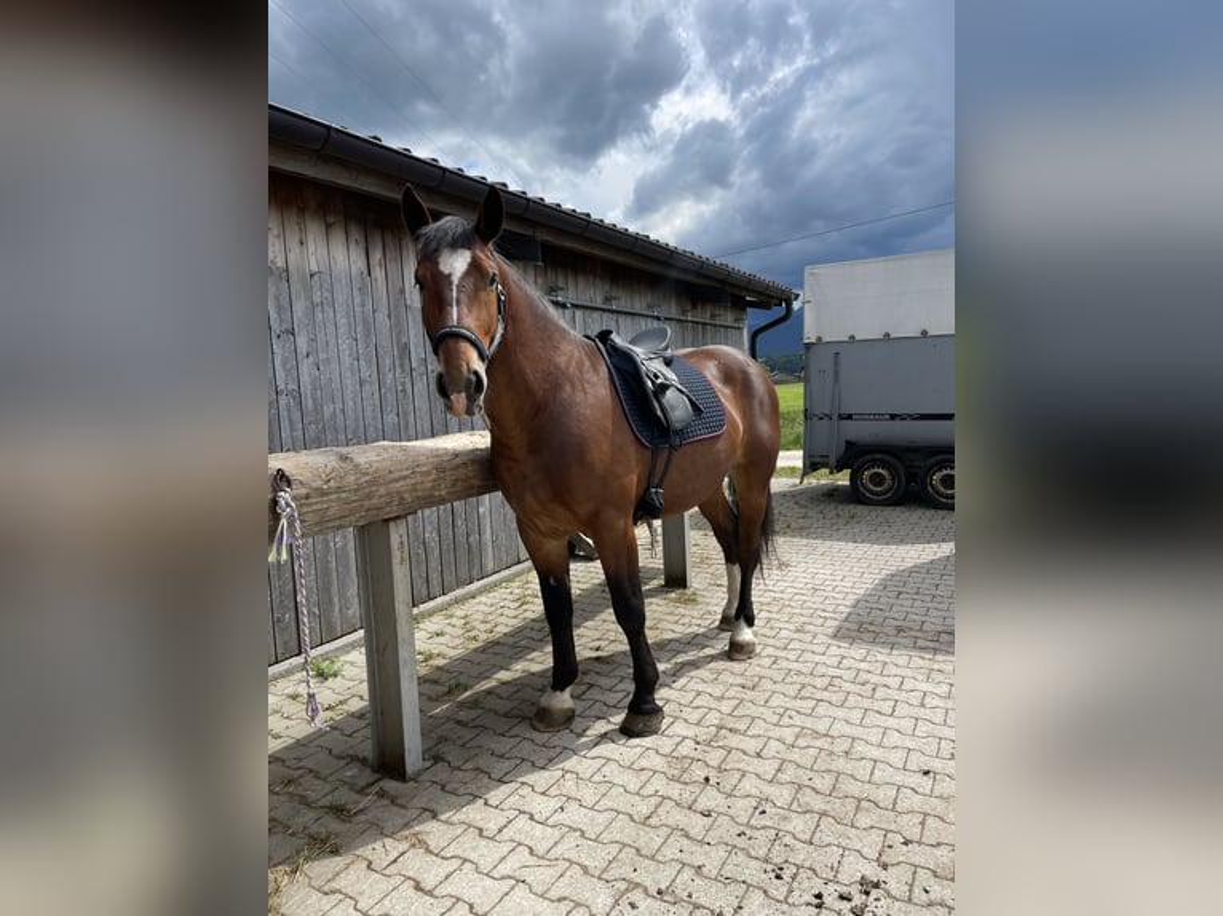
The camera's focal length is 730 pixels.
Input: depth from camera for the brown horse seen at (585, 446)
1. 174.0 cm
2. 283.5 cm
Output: 2.
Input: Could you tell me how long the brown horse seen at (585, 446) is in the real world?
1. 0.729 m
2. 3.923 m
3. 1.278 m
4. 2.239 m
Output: 4.
